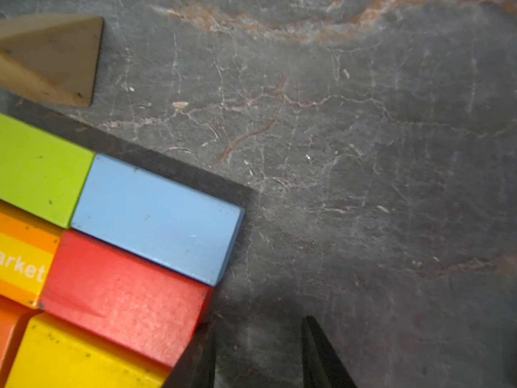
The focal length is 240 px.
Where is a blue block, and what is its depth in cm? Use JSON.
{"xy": [171, 224], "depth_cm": 8.8}
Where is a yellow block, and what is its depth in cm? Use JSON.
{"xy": [83, 381], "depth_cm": 8.7}
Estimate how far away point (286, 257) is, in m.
0.099
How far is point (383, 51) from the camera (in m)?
0.102
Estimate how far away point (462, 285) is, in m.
0.095
